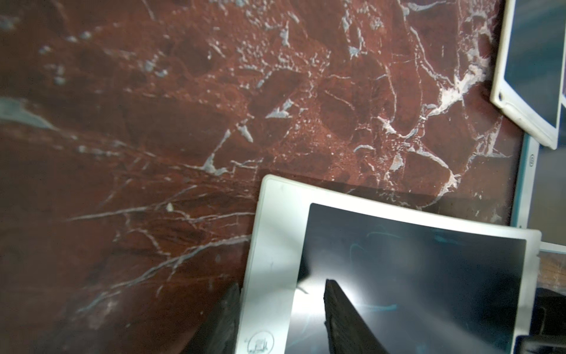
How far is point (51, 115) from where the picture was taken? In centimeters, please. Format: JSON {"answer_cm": 6.8}
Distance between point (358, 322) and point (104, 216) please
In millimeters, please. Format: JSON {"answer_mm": 99}
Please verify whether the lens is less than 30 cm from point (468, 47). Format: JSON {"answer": true}
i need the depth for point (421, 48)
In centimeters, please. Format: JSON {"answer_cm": 14.4}
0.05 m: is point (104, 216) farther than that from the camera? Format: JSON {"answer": true}
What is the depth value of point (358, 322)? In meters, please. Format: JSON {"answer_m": 0.068}
